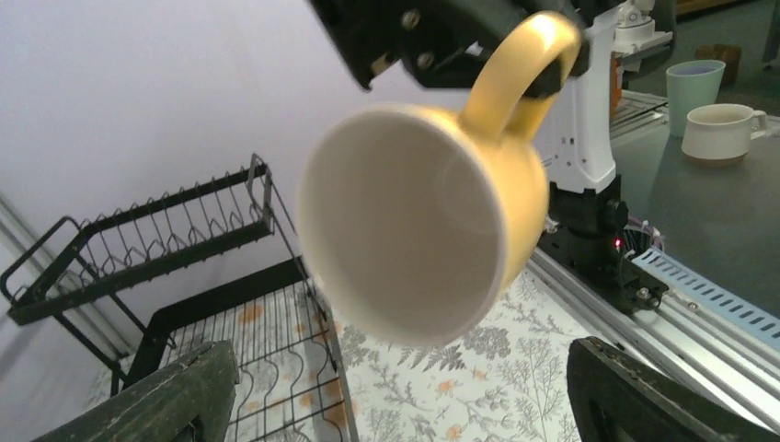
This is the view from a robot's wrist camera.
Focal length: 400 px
### In a straight line, is the yellow mug at (423, 197) within 60mm of where the gripper's fingertips are?
No.

### Measured from the camera, is the cream handle at (543, 41) farther or closer than the yellow mug at (423, 197)?
closer

### To reach the cream handle at (543, 41), does the yellow mug at (423, 197) need to go left or right, judging by the image?
right

### To head to the cream handle at (543, 41), should the yellow mug at (423, 197) move down or up in the image?
up

